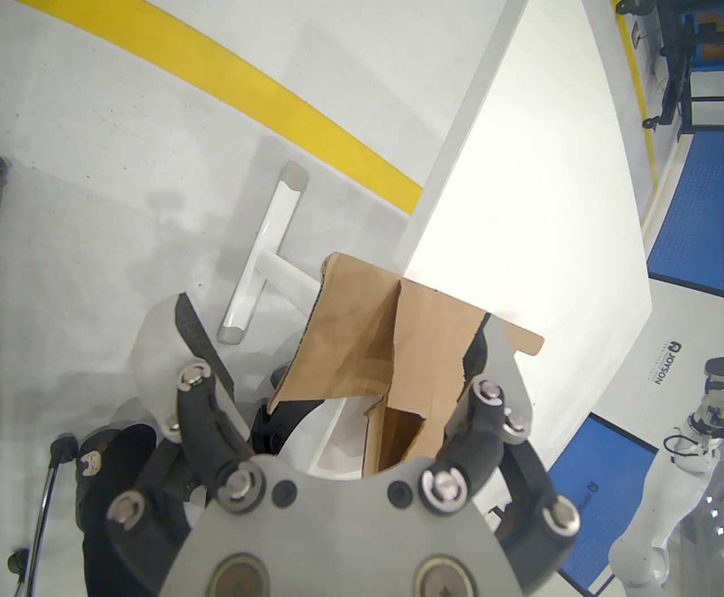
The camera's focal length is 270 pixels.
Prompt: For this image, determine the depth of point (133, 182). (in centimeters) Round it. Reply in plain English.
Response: Roughly 53cm from the viewpoint.

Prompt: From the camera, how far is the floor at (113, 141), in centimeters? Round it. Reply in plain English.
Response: It's roughly 50cm from the lens.

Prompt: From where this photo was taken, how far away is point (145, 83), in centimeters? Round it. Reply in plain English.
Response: 49cm.

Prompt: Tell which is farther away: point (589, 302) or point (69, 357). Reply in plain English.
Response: That's point (69, 357).

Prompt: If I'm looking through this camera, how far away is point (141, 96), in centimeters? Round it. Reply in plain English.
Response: Somewhere near 49cm.

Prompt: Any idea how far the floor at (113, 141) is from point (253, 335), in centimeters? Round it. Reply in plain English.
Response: Roughly 53cm in a straight line.

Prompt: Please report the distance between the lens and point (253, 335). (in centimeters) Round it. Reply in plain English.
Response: Its depth is about 78cm.

